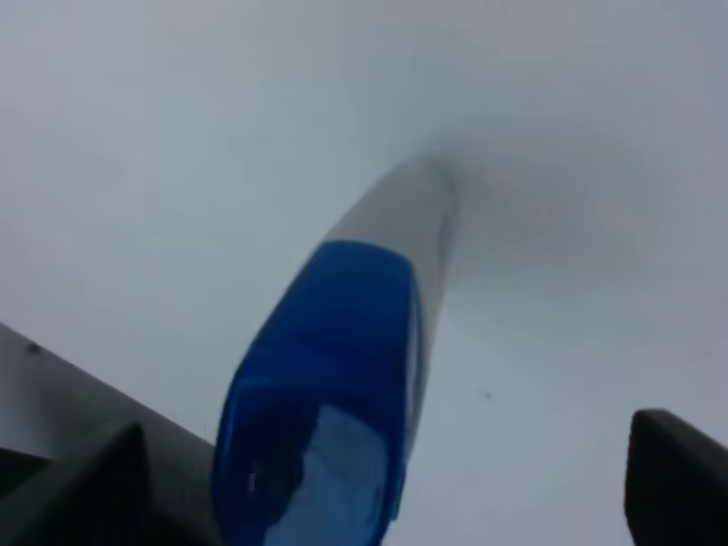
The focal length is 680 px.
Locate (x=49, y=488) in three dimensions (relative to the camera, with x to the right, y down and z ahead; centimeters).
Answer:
(-4.2, 2.9, 9.4)

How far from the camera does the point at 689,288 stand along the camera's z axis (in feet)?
0.893

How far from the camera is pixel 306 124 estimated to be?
0.884ft

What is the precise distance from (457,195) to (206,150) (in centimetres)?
10.3

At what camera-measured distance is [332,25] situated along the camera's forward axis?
25.7cm

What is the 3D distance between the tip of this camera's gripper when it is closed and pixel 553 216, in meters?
0.173

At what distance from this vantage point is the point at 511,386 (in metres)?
0.294

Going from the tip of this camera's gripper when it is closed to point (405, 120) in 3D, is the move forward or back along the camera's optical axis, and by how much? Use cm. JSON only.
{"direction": "forward", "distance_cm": 14.5}

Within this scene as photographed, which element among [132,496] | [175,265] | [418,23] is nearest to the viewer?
[132,496]

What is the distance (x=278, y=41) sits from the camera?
10.28 inches

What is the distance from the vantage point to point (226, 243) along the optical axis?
11.37 inches

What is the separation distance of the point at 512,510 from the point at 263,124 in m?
0.201

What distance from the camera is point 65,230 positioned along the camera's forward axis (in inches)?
11.67

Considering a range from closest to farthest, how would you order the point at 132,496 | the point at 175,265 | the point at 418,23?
the point at 132,496, the point at 418,23, the point at 175,265

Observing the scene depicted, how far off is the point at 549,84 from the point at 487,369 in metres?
0.117

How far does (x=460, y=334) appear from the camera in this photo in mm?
288

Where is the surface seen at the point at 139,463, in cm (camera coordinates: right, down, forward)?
(-3.9, 3.2, 12.0)

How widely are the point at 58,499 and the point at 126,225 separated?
21.5 cm

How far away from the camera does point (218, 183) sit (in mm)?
281

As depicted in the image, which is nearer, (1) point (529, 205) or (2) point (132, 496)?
(2) point (132, 496)

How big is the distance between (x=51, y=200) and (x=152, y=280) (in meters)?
0.053

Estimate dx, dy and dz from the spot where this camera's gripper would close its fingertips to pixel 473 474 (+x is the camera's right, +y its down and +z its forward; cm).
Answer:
(4.6, 5.8, 19.0)

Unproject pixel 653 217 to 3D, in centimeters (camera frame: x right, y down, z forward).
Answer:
(11.2, -2.3, 26.5)

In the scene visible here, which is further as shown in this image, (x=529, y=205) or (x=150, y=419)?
(x=150, y=419)

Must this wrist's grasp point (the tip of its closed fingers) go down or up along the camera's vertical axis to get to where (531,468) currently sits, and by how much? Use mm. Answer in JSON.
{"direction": "down", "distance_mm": 53}

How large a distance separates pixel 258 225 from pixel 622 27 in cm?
15.6
